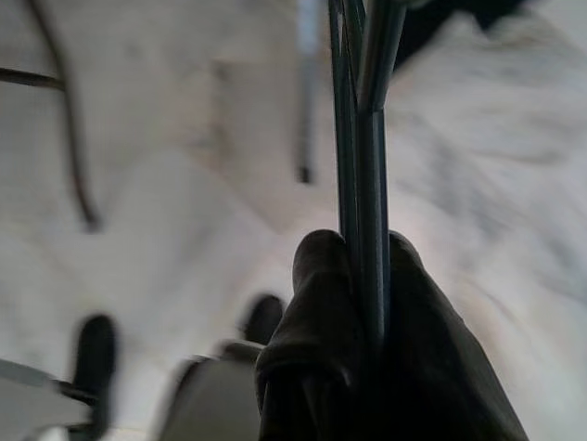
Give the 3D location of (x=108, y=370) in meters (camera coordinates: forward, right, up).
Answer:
(0.589, -0.288, -0.235)

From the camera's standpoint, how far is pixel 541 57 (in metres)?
0.770

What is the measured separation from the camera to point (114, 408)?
1.911 ft

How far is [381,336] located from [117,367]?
641mm

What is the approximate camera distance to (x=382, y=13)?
0.055 meters

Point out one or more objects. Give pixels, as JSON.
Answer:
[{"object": "thin dark hanger", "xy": [359, 136]}]

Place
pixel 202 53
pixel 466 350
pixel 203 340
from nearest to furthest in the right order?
pixel 466 350 → pixel 203 340 → pixel 202 53

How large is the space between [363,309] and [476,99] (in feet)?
2.640

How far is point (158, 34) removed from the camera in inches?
29.65

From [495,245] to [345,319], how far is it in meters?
0.673

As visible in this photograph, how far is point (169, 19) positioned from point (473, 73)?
627 millimetres

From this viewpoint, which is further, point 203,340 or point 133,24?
point 133,24

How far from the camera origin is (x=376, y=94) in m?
0.064

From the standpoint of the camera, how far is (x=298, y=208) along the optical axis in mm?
633

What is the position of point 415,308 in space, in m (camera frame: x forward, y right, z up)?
(0.064, 0.021, -0.015)

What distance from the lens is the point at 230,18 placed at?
2.481ft

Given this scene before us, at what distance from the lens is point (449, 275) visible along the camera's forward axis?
62.7 centimetres

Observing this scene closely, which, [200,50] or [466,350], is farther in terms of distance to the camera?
[200,50]
